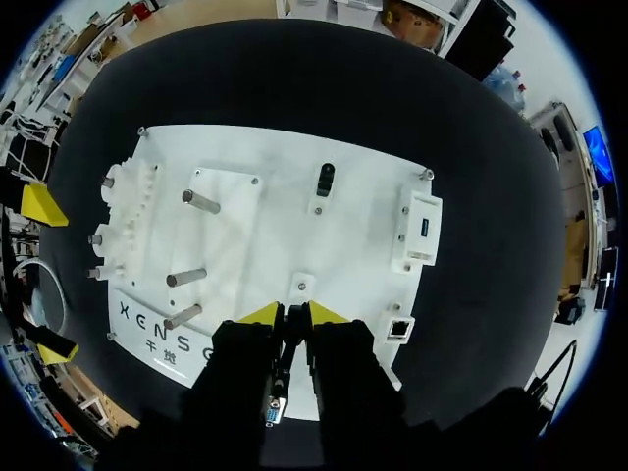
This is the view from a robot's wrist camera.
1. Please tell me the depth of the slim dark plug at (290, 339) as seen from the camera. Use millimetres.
88
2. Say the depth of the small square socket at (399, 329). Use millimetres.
125
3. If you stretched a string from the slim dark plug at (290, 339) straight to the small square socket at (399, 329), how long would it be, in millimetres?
86
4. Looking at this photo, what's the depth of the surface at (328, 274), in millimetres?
145
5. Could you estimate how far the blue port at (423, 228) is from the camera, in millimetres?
127
